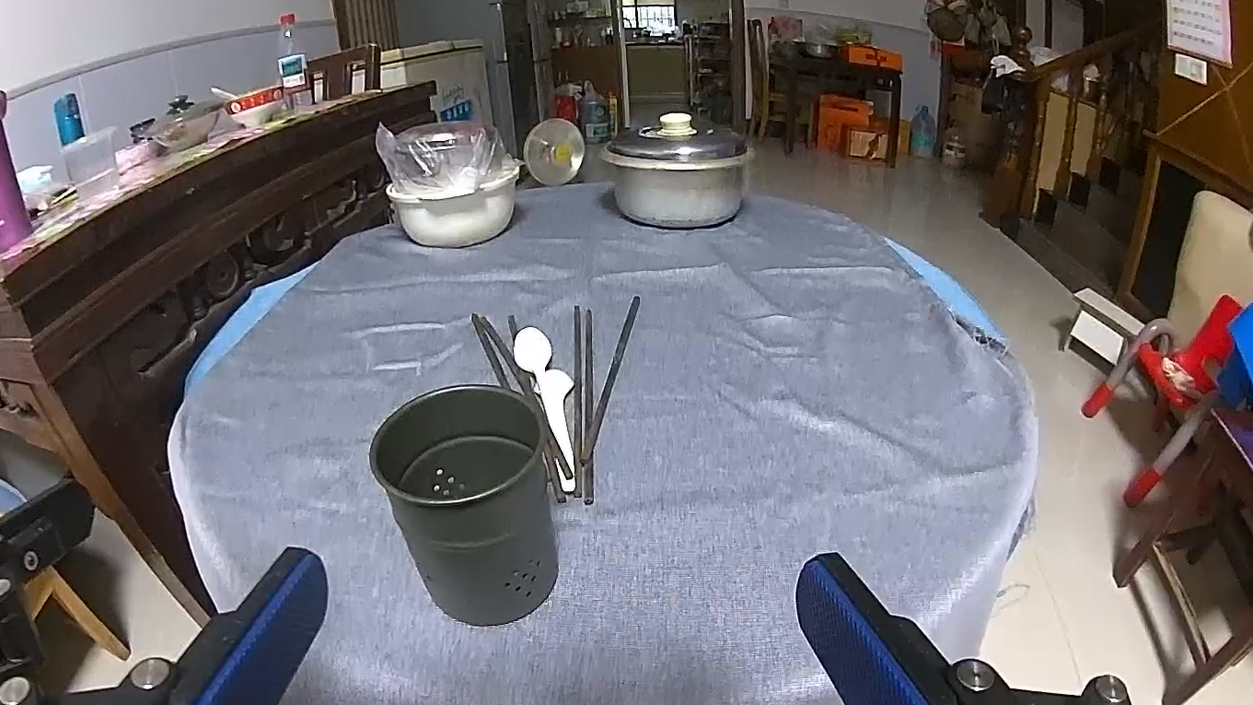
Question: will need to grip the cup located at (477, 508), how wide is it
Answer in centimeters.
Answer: 7.3

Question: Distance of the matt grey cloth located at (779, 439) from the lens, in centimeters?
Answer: 37.8

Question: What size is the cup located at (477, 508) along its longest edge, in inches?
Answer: 4.9

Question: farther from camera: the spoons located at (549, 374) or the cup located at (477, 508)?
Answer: spoons

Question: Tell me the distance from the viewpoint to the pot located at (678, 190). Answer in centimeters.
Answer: 68.3

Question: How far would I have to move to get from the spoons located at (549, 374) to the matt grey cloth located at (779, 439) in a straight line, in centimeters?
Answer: 18.8

